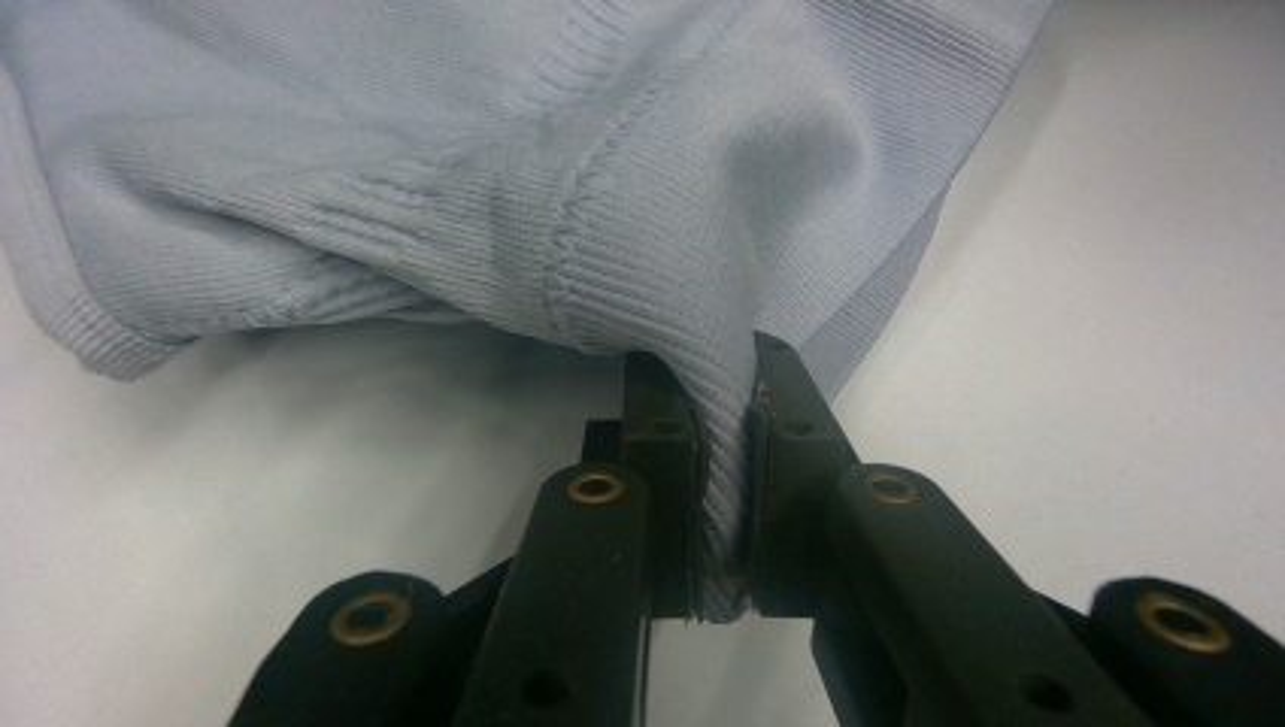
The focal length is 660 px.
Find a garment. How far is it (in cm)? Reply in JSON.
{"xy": [456, 183], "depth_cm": 9.6}
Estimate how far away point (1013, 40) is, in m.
0.134
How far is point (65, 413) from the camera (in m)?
0.140
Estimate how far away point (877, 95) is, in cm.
13.4
